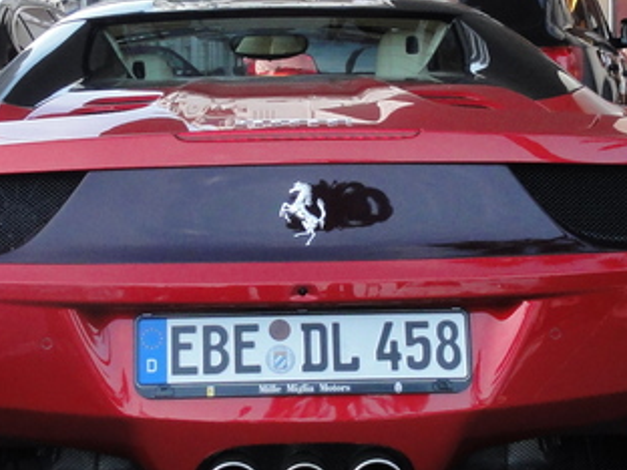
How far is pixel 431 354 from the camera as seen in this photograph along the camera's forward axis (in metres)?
2.54

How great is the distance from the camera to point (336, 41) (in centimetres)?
393

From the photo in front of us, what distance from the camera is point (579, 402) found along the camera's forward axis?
2.57 m

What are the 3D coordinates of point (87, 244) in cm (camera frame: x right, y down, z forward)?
(-38, 2, 260)

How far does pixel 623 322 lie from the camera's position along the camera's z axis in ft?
8.49

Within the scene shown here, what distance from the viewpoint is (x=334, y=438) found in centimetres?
252

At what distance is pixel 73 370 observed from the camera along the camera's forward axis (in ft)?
8.30

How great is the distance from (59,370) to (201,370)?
0.23m

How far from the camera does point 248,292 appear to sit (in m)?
2.53

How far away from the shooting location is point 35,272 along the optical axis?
257cm

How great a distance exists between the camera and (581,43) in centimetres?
802

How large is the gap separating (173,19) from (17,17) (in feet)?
20.9

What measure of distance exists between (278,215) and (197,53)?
4.50 feet

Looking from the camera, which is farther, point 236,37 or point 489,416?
point 236,37

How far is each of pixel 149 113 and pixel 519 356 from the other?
868 mm

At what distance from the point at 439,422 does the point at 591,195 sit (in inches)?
19.4

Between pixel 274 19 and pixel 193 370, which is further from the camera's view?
pixel 274 19

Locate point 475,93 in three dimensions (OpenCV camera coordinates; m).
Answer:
(0.34, -0.30, 3.26)

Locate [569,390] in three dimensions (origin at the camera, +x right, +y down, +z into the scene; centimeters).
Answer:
(42, 26, 256)

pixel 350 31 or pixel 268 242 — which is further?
pixel 350 31

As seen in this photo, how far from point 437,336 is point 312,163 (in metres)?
0.36
